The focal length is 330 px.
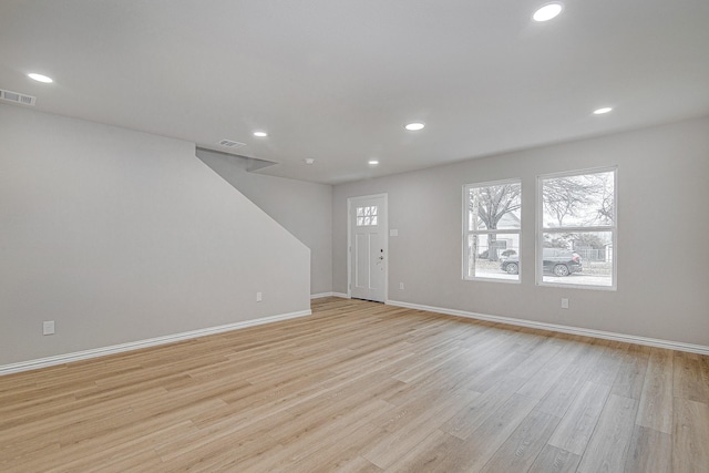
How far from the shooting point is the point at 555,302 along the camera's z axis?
444cm

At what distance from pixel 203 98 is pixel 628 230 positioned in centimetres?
482

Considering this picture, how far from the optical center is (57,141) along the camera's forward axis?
3.36m

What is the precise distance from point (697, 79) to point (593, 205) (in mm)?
1809

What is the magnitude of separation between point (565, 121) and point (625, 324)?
8.15 feet

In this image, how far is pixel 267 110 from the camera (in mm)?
3291

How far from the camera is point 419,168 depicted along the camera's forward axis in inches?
231

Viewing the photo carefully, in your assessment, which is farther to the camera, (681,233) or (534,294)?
(534,294)

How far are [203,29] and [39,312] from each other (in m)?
3.15

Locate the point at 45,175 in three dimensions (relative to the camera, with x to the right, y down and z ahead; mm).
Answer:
(-3054, -603, 3301)

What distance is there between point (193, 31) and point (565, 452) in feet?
11.0

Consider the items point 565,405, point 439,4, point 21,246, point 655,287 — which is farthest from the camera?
point 655,287

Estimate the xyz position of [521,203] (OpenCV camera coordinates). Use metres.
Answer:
(2.39, -0.48, 4.77)

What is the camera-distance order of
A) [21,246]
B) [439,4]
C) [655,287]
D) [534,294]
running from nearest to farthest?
1. [439,4]
2. [21,246]
3. [655,287]
4. [534,294]

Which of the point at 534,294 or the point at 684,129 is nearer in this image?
the point at 684,129

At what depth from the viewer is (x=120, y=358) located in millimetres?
3473

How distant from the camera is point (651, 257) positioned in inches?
148

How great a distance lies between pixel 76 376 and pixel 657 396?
488 centimetres

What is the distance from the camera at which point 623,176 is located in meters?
3.95

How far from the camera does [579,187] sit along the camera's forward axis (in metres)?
4.32

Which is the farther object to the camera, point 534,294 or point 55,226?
point 534,294

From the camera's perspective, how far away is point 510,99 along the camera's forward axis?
2.99 metres

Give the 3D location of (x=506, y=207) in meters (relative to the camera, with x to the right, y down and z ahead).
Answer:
(2.28, -0.43, 4.98)
